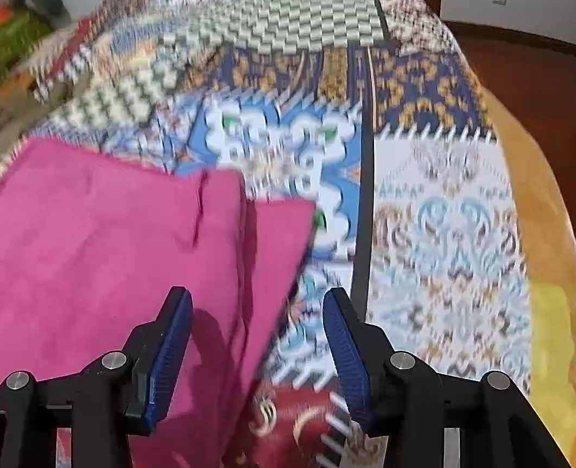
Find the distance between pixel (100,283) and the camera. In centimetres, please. 15 centimetres
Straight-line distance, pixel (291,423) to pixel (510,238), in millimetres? 160 millimetres
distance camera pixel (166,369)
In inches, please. 3 inches
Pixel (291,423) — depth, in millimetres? 135 millimetres
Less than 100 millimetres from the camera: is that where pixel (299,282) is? No
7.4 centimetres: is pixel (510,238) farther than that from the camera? Yes
